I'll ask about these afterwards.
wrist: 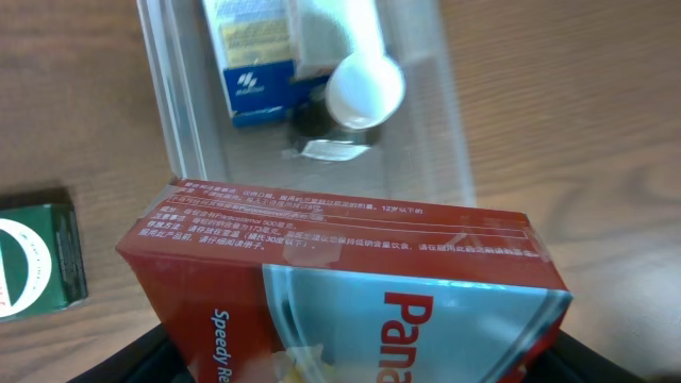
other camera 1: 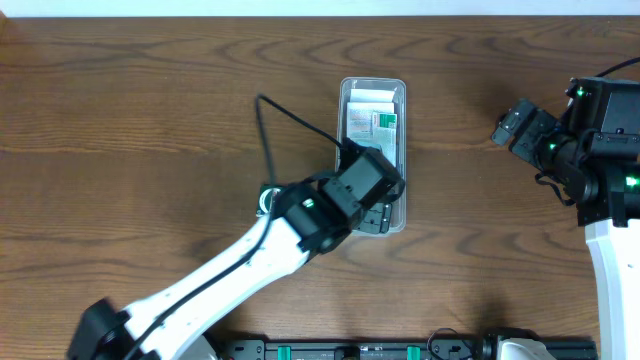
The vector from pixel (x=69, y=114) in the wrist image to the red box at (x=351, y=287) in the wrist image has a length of 25.5 centimetres.
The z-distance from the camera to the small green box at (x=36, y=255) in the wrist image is 19.6 centimetres.
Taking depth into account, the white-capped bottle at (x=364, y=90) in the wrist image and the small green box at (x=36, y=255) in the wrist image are 20.8 centimetres apart.
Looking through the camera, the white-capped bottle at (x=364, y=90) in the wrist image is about 14.2 centimetres away.
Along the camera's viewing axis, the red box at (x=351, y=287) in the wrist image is 5.6 centimetres out.
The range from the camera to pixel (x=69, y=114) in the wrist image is 22.3 centimetres.
